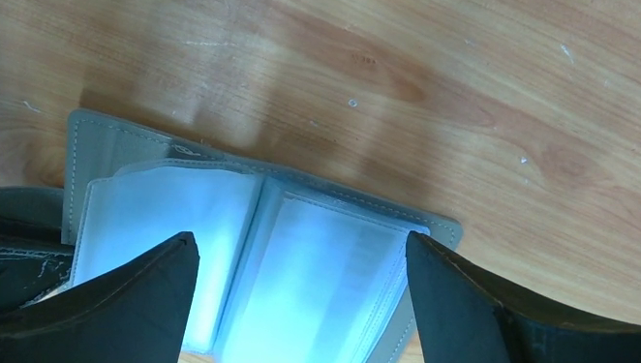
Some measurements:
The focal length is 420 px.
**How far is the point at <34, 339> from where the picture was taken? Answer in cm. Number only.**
5.8

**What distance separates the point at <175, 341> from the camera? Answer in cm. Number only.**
12.0

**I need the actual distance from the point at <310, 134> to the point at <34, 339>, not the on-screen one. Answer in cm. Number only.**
11.6

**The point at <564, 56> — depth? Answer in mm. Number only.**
148

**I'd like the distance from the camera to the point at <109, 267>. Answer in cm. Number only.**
14.0

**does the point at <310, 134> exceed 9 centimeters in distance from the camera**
Yes

